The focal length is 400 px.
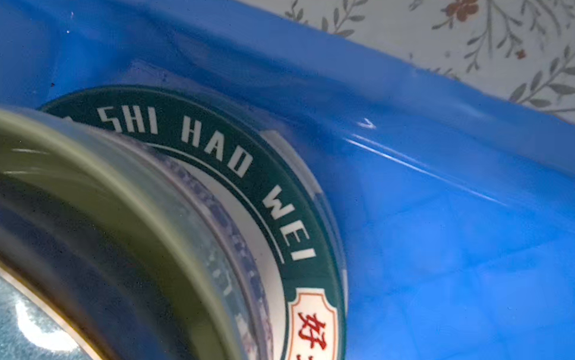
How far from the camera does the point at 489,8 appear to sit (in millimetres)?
211

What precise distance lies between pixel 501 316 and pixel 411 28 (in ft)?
0.441

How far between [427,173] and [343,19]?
8.0cm

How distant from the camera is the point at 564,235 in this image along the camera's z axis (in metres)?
0.204

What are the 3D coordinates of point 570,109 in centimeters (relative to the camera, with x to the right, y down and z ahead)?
(12.1, -2.7, 21.0)

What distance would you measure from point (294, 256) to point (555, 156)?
0.301 ft

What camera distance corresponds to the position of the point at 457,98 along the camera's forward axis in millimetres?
117

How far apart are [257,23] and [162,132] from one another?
0.074 meters

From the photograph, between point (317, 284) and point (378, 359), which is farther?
point (378, 359)

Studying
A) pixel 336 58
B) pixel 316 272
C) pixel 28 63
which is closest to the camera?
pixel 336 58

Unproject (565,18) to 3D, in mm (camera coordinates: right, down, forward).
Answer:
(116, -63, 210)

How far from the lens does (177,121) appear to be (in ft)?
0.558

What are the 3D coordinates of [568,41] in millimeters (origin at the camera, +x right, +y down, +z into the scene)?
(118, -53, 210)

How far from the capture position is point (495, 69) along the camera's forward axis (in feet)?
0.693

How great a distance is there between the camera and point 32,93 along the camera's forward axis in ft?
0.666

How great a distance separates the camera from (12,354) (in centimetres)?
11.1

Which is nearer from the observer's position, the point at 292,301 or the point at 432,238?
the point at 292,301

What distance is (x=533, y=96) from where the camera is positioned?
211 millimetres

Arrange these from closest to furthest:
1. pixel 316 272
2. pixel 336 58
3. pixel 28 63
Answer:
pixel 336 58 < pixel 316 272 < pixel 28 63

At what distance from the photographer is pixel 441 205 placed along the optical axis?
20.7 centimetres

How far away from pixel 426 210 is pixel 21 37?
0.696 feet

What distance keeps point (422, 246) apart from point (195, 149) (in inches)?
4.66

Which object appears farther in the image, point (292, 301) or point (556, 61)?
point (556, 61)
